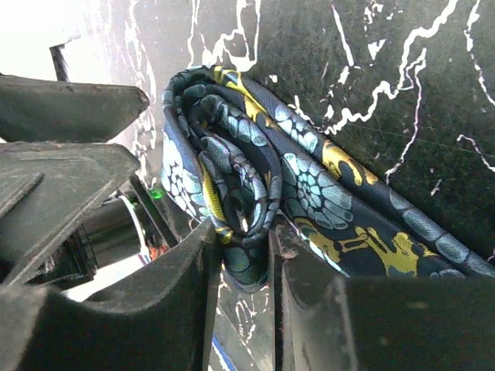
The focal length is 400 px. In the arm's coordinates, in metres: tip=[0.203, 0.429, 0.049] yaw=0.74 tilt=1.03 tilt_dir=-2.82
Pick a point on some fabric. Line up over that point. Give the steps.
Fabric: pixel (253, 165)
Spot straight below the gripper: (306, 196)
Error right in the image ≈ -0.006 m
Error up in the image ≈ 0.019 m
Image right, in the arm's axes = (cos(yaw), sin(yaw)) = (cos(0.74), sin(0.74)) = (0.738, 0.674)
Image up, in the arm's axes = (-sin(yaw), cos(yaw)) = (-0.674, 0.738)
Move = error right × image right + error up × image up = -0.006 × (0.738, 0.674) + 0.019 × (-0.674, 0.738) = (-0.017, 0.010) m
Target = tip + move = (0.203, 0.429) + (-0.017, 0.010) = (0.186, 0.439) m
Distance to move = √((-0.017)² + 0.010²) = 0.01972 m
Lined up already (within 0.02 m)? 0.01972 < 0.02, so yes
